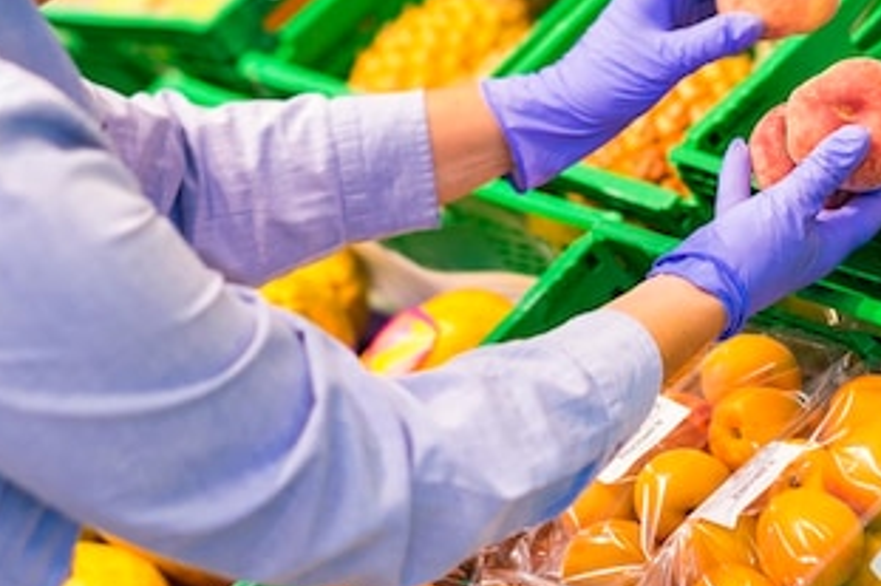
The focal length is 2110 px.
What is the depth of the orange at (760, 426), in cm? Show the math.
Edges: (710, 452), (796, 393)
True size: about 12.0 cm
Size in pixels = sqrt((796 - 710)^2 + (452 - 393)^2) = 104 px
Distance from the camera = focal length * true size / size in pixels = 2110 * 12.0 / 104 = 243.5 cm
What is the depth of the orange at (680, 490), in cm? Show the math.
Edges: (646, 544), (725, 466)
True size: about 12.5 cm
Size in pixels = sqrt((725 - 646)^2 + (544 - 466)^2) = 111 px
Distance from the camera = focal length * true size / size in pixels = 2110 * 12.5 / 111 = 237.6 cm
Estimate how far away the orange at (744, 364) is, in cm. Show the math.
Edges: (699, 380), (798, 364)
True size: about 12.0 cm
Size in pixels = sqrt((798 - 699)^2 + (380 - 364)^2) = 100 px
Distance from the camera = focal length * true size / size in pixels = 2110 * 12.0 / 100 = 253.2 cm
